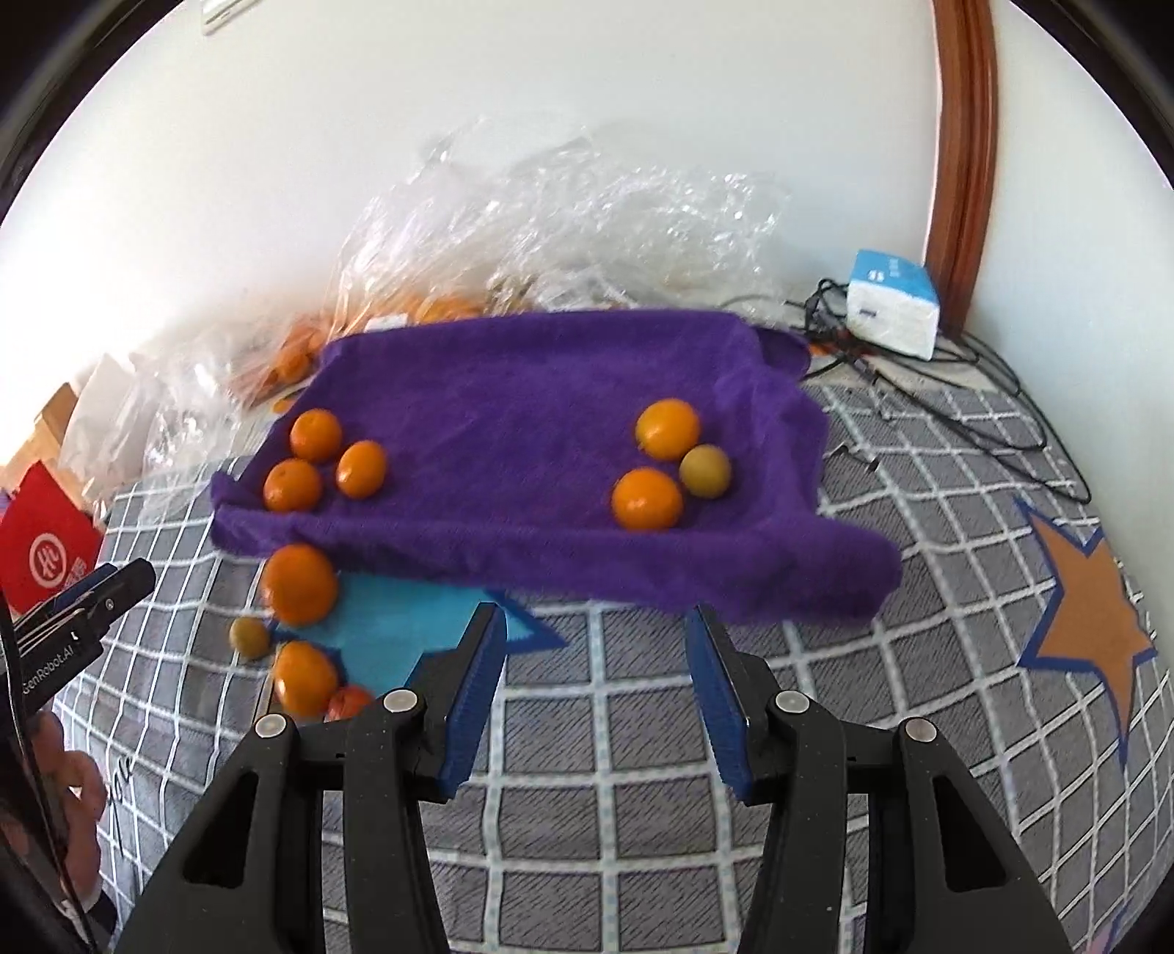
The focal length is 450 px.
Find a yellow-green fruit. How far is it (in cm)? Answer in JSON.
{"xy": [704, 470], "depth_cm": 21.9}
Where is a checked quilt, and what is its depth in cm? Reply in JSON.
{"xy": [587, 734], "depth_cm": 16.2}
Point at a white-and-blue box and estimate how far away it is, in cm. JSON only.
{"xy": [891, 301], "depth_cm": 30.4}
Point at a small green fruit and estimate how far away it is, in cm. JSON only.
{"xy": [249, 637], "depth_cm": 18.0}
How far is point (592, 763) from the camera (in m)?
0.153
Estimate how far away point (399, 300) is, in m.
0.376
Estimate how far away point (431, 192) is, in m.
0.317
